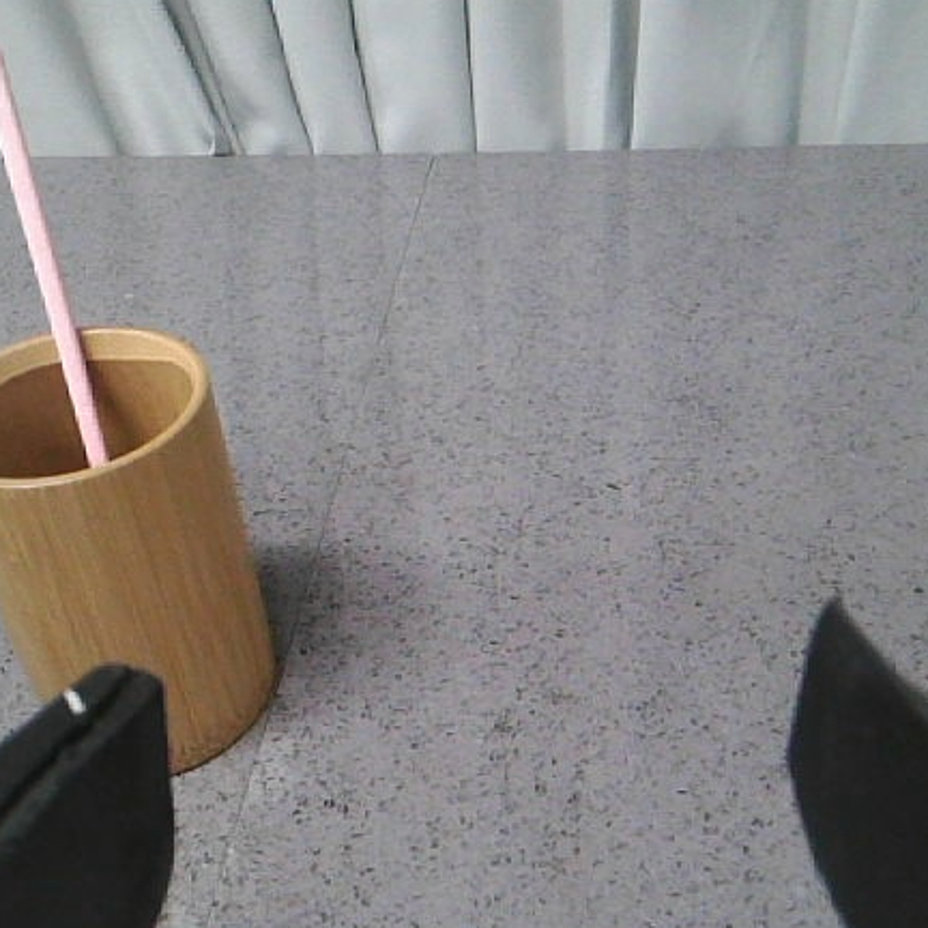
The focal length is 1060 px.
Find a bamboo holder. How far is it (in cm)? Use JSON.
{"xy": [119, 559], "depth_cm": 30.2}
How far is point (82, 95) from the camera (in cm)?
76.4
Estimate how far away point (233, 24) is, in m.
0.709
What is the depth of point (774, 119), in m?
0.725
